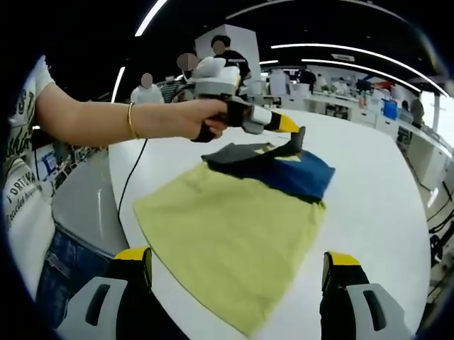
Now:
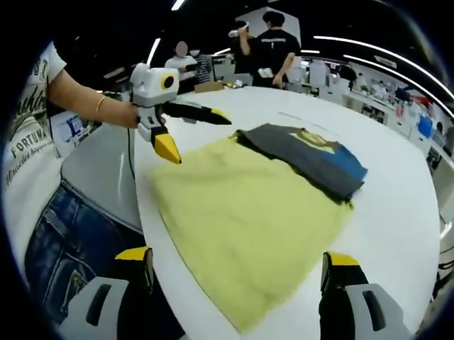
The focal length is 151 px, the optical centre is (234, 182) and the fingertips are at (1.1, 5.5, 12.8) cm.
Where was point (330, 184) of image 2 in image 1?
[300, 190]
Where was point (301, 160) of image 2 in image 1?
[270, 174]
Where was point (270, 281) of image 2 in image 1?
[262, 287]
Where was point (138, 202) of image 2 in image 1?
[126, 235]
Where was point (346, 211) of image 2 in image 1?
[319, 212]
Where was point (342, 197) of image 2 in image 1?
[313, 199]
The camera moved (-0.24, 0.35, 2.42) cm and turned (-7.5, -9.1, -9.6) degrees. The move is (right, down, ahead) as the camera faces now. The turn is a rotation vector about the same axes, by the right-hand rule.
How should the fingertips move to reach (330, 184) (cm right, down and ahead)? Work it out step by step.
Same point in image 1: (300, 190)
Lens distortion: too large to triangulate
Depth ≈ 22.6 cm
Right of the camera ≈ 16.8 cm
Down from the camera ≈ 0.4 cm
From the fingertips = (right, down, depth) - fingertips = (16.8, 0.4, 22.6) - (1.1, 5.5, 12.8) = (15.7, -5.1, 9.8) cm
Between the fingers? no
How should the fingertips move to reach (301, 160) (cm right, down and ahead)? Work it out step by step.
Same point in image 1: (270, 174)
Lens distortion: small
With the camera's turn undone = (270, 174) rotated by (7.5, 9.1, 9.6) degrees = (300, 162)
Shift in y = 162 - 160 = 2 px, too small to triangulate
Depth ≈ 28.7 cm
Right of the camera ≈ 13.7 cm
Down from the camera ≈ -4.5 cm
From the fingertips = (right, down, depth) - fingertips = (13.7, -4.5, 28.7) - (1.1, 5.5, 12.8) = (12.6, -10.0, 15.9) cm
Between the fingers? no
